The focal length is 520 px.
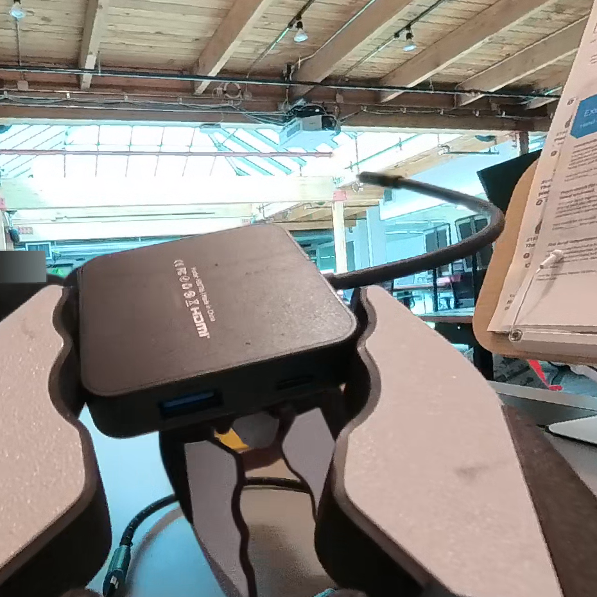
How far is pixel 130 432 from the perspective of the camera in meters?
0.101

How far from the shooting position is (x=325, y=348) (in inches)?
4.23

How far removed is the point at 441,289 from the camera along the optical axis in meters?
4.593

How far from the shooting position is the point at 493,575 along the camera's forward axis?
6.7 centimetres

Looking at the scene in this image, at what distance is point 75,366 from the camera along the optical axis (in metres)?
0.098

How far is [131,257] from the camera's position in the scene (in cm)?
13.4
